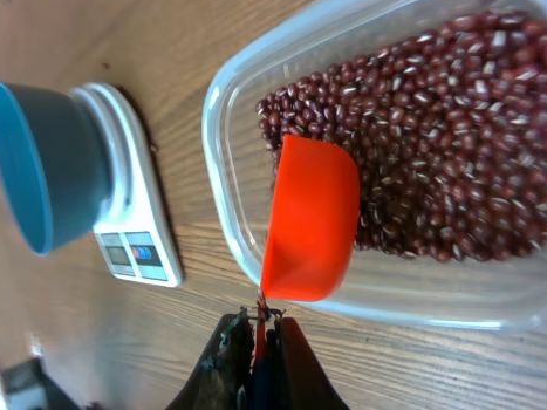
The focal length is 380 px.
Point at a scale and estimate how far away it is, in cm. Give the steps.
Location: (131, 232)
Opposite edges: (93, 83), (145, 282)
Size in the image = sqrt((145 - 93)^2 + (282 - 83)^2) = 206 px
Actual size ≈ 21.5 cm
Depth = focal length * actual size / size in the image = 380 * 21.5 / 206 = 39.7 cm
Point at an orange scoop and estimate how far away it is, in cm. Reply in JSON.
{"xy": [316, 189], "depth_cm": 12.7}
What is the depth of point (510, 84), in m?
0.128
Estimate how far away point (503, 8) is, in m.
0.124
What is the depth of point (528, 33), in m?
0.120
